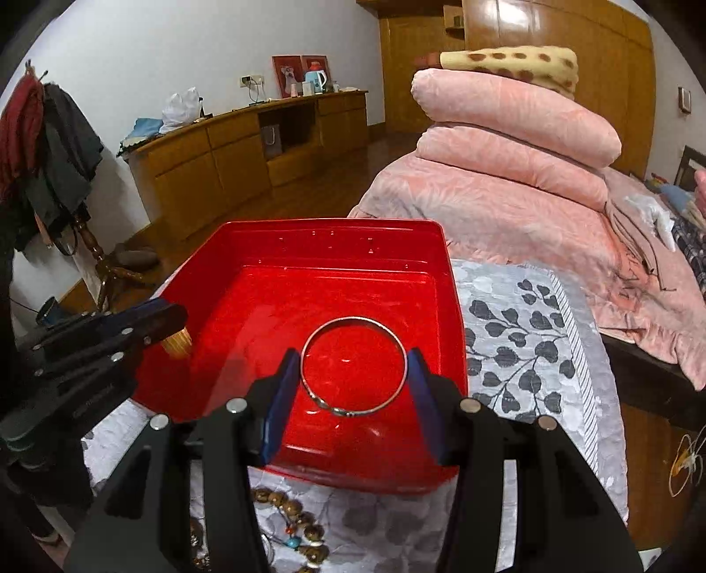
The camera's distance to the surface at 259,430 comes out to 0.067 m.
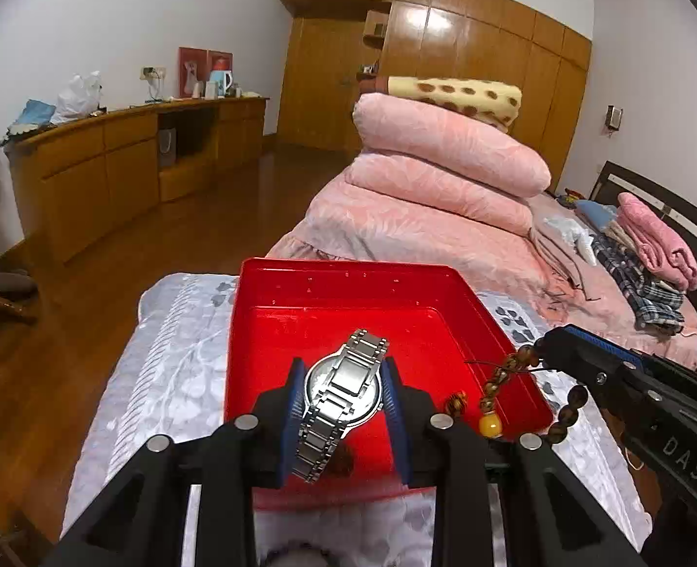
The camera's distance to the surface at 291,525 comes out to 0.155 m.
